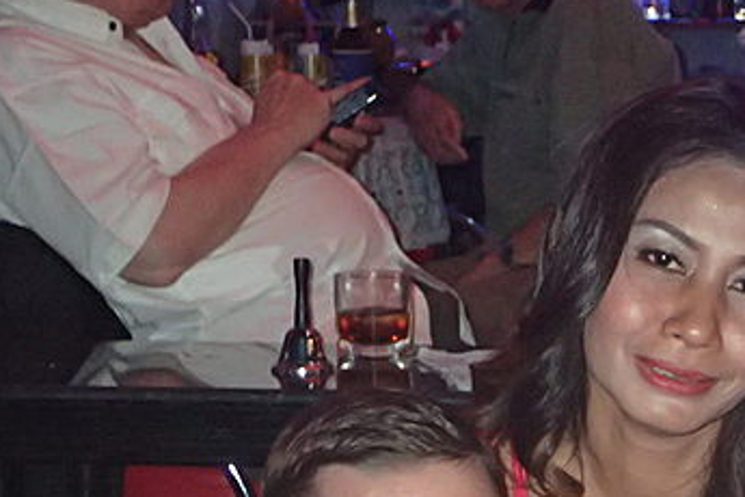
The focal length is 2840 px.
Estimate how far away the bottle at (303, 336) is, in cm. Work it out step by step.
Endpoints: (311, 260), (286, 391)
Real size ≈ 13.1 cm
Size in pixels = √((311 - 286)² + (391 - 260)²) = 133 px
Distance from the camera = focal length · real size / size in pixels = 2840 · 13.1 / 133 = 279.7 cm
